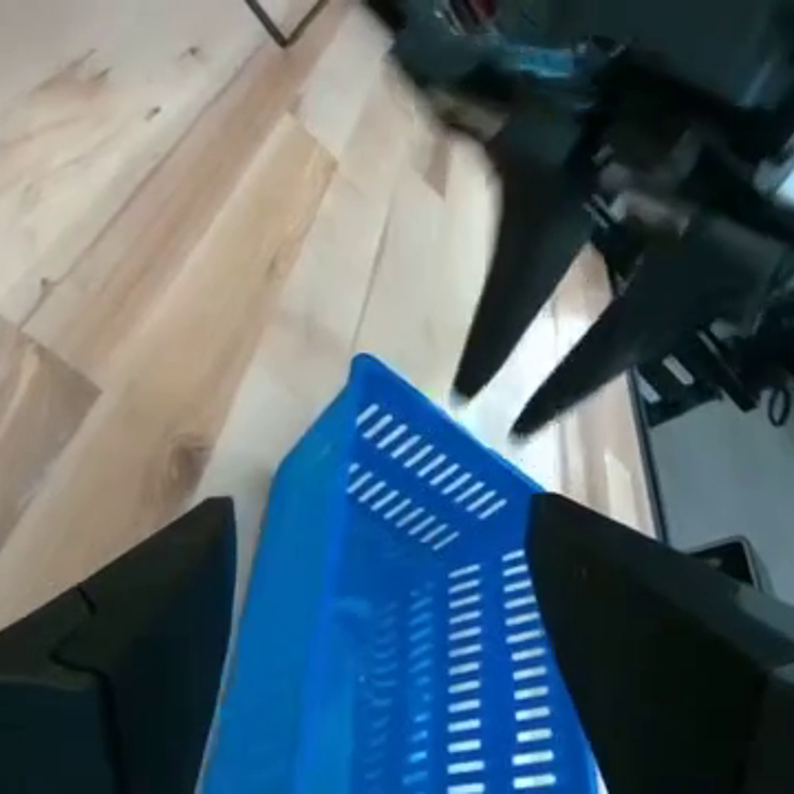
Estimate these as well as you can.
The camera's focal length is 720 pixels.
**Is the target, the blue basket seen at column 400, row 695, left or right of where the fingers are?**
right

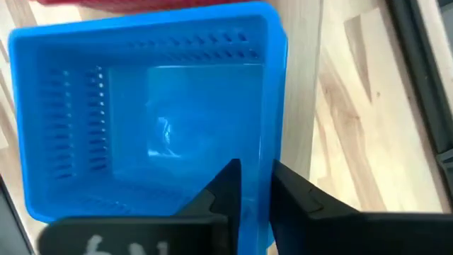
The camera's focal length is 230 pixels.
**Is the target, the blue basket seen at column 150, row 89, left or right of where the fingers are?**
left

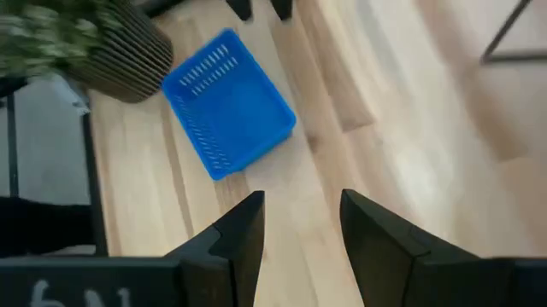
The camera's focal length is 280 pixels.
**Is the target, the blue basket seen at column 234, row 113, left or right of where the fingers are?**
left

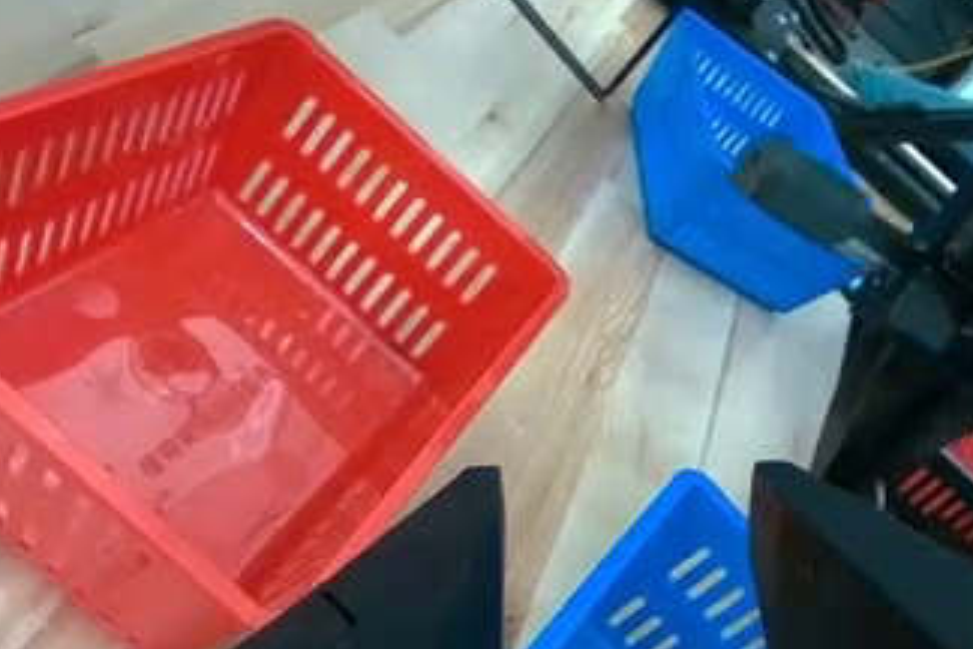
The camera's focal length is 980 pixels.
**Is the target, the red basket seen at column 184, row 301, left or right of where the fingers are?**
left

